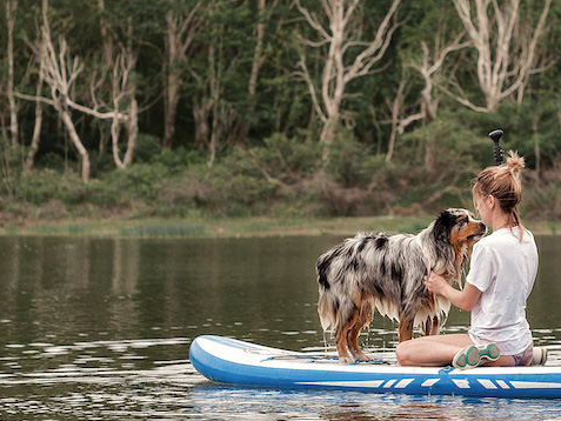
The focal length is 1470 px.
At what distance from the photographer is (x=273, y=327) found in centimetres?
1752

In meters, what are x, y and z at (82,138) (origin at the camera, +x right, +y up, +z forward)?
(-8.60, 3.14, 64.16)

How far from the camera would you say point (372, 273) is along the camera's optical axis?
39.4 feet

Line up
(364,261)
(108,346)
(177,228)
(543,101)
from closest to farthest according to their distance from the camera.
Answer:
(364,261)
(108,346)
(177,228)
(543,101)

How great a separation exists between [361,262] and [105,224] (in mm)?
36678

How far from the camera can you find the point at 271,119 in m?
63.7

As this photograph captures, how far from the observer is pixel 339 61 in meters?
58.3

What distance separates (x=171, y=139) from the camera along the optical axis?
63067mm

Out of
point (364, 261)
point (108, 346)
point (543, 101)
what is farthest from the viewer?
point (543, 101)

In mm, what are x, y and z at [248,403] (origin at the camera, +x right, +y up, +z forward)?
(-247, -1507, 11468)

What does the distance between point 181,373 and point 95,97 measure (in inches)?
1825

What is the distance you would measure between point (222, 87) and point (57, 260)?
30157 millimetres

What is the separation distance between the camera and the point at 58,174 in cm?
5236

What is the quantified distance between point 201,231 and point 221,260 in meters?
14.1

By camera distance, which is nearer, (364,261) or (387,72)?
(364,261)

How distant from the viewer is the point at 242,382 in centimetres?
1243

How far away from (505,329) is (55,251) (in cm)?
2644

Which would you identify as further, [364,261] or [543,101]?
[543,101]

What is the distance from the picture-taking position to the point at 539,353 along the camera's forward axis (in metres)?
11.8

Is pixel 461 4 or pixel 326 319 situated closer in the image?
pixel 326 319

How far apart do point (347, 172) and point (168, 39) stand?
47.0 feet

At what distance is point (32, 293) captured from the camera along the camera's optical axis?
76.8 feet

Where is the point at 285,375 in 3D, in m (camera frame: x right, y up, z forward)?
(0.04, -1.37, 12.22)
